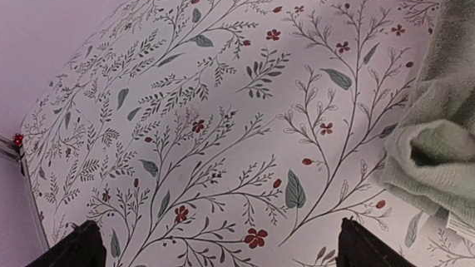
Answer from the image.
Q1. Could you tell me how far to the left or right the green towel at (435, 169) is from the fingers? In metres, please. Answer in a sentence.
A1. Measured left/right from the fingertips, the green towel at (435, 169) sits 0.140 metres right.

